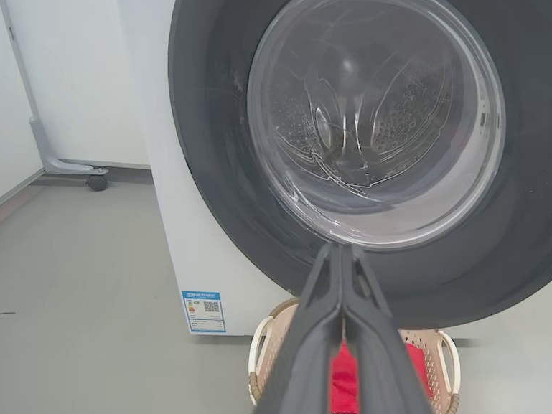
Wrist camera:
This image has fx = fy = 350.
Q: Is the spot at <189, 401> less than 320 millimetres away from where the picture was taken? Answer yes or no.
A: No.
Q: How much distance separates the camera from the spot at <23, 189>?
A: 109.7 centimetres.
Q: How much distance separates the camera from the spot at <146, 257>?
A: 83.1 centimetres.
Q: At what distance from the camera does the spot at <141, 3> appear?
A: 35.4 centimetres.
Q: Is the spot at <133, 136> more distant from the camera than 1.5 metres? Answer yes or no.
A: No.
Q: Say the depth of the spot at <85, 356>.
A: 61.9 centimetres.
